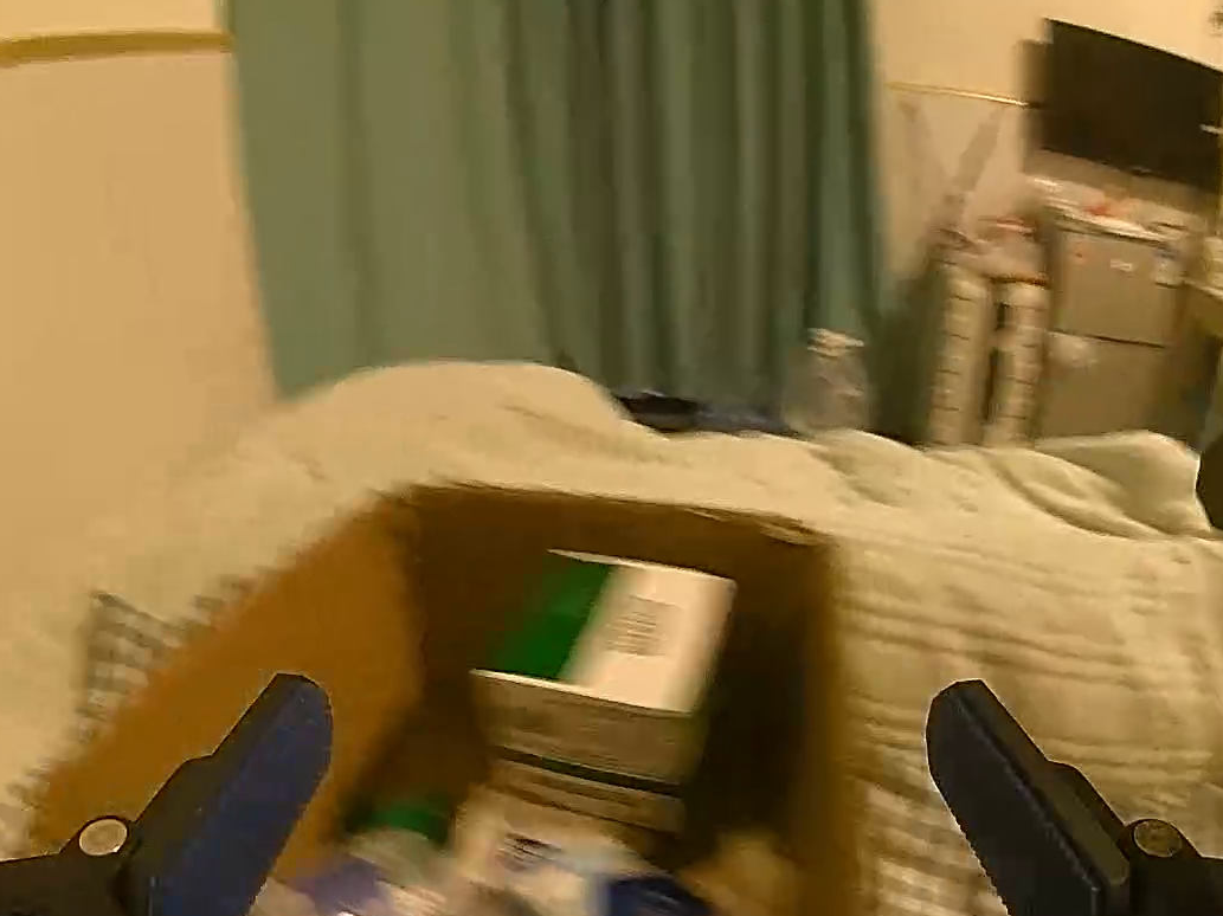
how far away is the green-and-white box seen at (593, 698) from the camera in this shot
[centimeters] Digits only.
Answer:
26.2
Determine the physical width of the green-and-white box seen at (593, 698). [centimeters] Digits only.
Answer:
8.7
